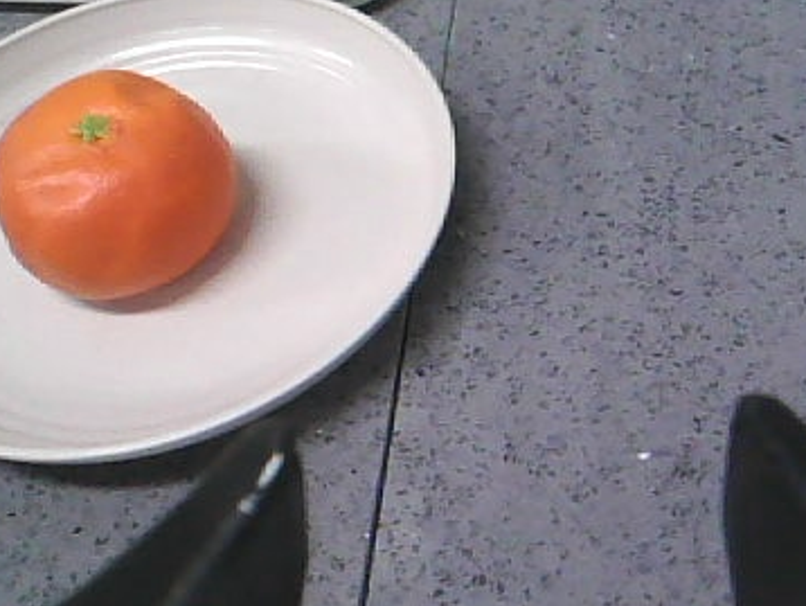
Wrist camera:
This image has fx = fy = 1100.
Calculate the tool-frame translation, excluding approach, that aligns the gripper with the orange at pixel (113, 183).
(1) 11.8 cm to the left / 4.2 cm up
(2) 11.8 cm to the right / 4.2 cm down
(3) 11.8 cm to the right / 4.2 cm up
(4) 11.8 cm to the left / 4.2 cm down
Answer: (4)
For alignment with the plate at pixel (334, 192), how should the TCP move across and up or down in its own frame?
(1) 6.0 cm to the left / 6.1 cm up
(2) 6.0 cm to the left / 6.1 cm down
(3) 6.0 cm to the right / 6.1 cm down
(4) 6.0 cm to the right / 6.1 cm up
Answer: (2)
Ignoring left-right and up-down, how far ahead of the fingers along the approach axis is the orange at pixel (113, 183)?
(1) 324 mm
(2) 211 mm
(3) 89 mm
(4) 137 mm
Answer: (2)
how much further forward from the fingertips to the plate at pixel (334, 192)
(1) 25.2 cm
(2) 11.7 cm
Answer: (1)
